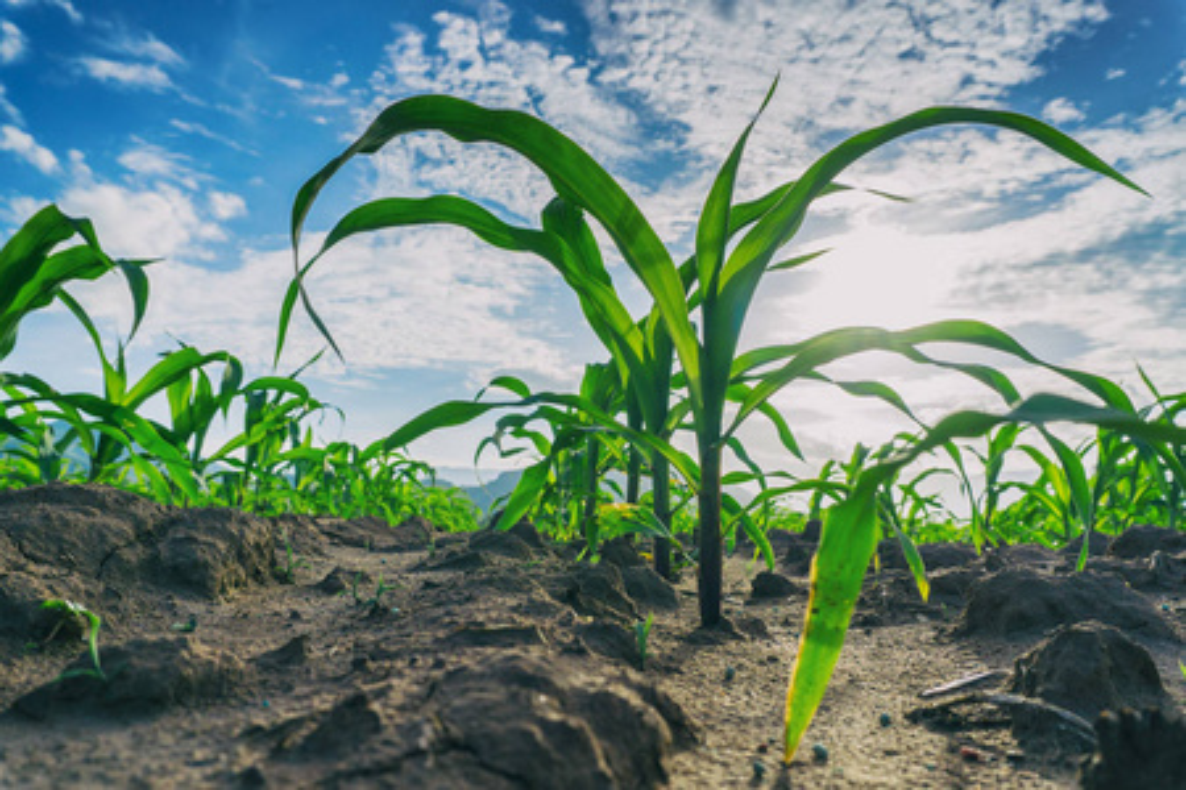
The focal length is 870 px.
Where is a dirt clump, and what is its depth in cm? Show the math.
Position in the image: (1089, 672)
Opposite edges: (1016, 664), (1160, 678)
Size in the image = √((1160 − 1016)² + (678 − 664)²) = 145 px
True size ≈ 8.0 cm
Depth = focal length × true size / size in the image = 870 × 8.0 / 145 = 48.0 cm
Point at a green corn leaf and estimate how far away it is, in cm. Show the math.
Position in the image: (560, 175)
Opposite edges: (380, 117), (676, 269)
Size in the image = √((676 − 380)² + (269 − 117)²) = 333 px
True size ≈ 20.3 cm
Depth = focal length × true size / size in the image = 870 × 20.3 / 333 = 53.0 cm
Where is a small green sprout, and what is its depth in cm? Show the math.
Position in the image: (88, 633)
Opposite edges: (64, 599), (104, 680)
Size in the image = √((104 − 64)² + (680 − 599)²) = 90 px
True size ≈ 4.9 cm
Depth = focal length × true size / size in the image = 870 × 4.9 / 90 = 47.4 cm
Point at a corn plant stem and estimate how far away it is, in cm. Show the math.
Position in the image: (710, 535)
Opposite edges: (710, 443), (710, 625)
Size in the image = 625 − 443 = 182 px
True size ≈ 12.1 cm
Depth = focal length × true size / size in the image = 870 × 12.1 / 182 = 57.8 cm
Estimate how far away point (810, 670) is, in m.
0.371
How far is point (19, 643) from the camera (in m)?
0.455
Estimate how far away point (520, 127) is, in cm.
52.1
